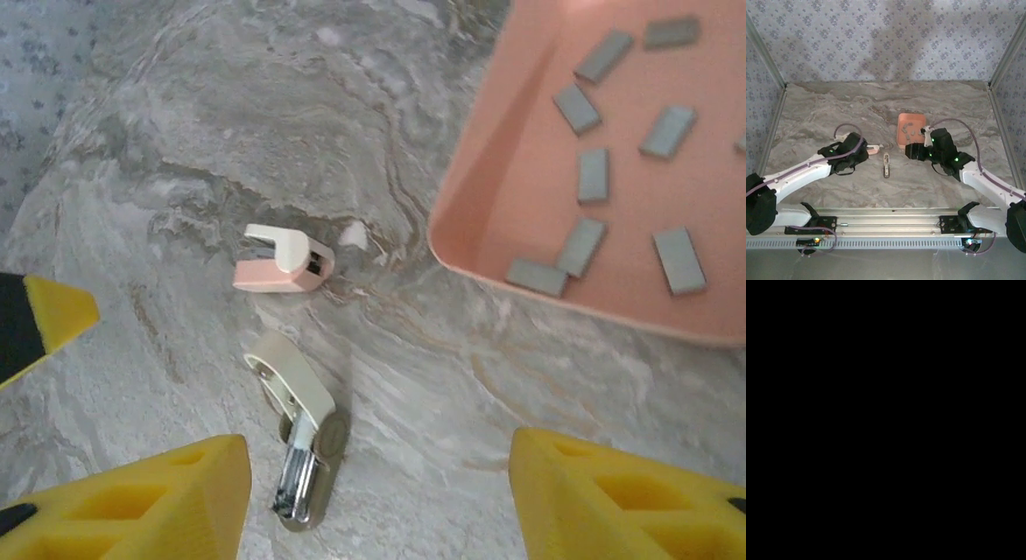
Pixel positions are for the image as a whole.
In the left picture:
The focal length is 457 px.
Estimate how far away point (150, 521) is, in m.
0.06
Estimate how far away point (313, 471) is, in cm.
23.1
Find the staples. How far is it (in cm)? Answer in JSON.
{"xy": [594, 175], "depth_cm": 20.9}
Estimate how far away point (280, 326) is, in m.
0.29
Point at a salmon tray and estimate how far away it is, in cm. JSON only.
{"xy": [484, 175], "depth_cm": 22.4}
